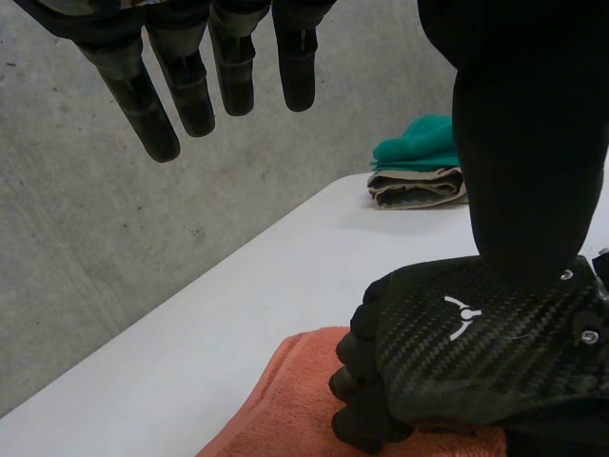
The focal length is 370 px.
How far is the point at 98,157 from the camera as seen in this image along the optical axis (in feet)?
1.967

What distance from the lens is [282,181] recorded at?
872 mm

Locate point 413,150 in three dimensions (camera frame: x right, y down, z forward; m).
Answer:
(0.174, -0.130, 0.601)

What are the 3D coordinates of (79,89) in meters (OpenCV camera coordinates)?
(-0.354, -0.223, 0.579)

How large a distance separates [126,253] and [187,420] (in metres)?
0.358

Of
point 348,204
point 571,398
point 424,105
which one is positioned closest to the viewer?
point 571,398

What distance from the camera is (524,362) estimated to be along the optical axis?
0.142m

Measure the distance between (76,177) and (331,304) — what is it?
442 millimetres

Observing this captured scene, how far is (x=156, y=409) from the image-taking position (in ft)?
1.306

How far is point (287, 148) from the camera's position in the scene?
0.885 m

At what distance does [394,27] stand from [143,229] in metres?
1.026

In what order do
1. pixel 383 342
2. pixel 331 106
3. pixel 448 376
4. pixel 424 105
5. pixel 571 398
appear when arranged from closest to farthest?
pixel 571 398
pixel 448 376
pixel 383 342
pixel 331 106
pixel 424 105

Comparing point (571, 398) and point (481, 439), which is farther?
point (481, 439)

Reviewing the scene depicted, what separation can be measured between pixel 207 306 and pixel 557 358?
1.694ft

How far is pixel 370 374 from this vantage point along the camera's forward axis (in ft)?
0.595

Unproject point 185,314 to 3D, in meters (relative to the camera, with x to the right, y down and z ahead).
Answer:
(-0.190, 0.131, 0.590)

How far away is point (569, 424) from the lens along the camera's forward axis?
133 millimetres

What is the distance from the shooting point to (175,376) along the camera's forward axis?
441 millimetres

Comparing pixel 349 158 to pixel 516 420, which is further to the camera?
pixel 349 158

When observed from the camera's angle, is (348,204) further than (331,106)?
No

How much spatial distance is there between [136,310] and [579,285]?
2.123ft

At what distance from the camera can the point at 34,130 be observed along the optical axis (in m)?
0.540

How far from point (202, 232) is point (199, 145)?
0.170m
